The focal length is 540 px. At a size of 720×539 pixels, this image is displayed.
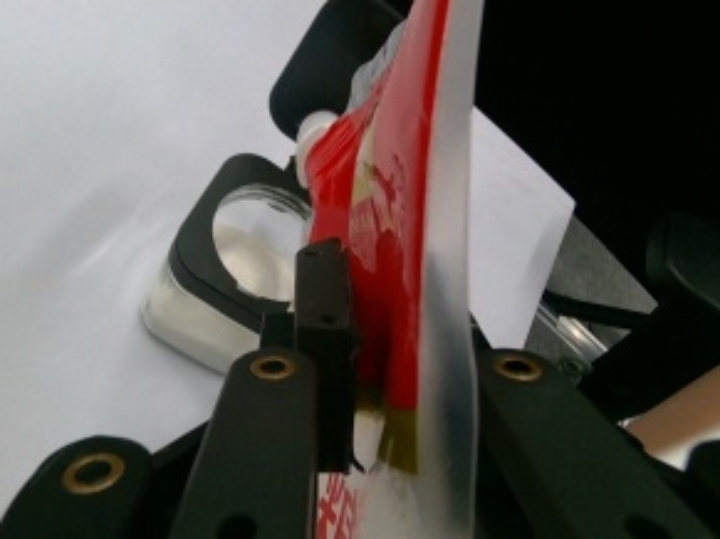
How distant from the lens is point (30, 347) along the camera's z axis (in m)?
0.236

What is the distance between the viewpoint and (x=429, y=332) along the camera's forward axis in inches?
2.94

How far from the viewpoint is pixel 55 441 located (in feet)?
0.744

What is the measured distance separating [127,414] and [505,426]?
22.9 cm

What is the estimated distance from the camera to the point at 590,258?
5.251 ft

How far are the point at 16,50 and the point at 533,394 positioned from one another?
0.339m

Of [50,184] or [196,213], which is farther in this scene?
[50,184]

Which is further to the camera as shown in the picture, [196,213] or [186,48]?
[186,48]

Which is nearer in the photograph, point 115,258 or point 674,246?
point 115,258

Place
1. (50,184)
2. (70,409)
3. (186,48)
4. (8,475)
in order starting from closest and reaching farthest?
(8,475)
(70,409)
(50,184)
(186,48)

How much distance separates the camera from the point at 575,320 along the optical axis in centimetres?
148.5

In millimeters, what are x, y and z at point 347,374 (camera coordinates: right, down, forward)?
(-2, 17, 85)

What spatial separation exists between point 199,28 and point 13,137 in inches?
6.08

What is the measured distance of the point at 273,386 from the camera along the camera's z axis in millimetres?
71

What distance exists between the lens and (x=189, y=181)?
0.315m

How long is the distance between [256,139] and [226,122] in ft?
0.073

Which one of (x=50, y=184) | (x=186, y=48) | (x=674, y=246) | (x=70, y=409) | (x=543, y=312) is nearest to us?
(x=70, y=409)

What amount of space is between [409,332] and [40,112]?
292 mm

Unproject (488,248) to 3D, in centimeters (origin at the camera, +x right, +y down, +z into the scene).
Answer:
(9.9, -1.6, 43.0)

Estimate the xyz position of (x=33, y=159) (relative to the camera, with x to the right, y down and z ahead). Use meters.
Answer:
(-0.174, -0.059, 0.270)

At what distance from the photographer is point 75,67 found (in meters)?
0.304

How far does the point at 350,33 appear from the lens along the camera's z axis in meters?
0.213

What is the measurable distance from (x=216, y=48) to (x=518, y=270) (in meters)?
0.281
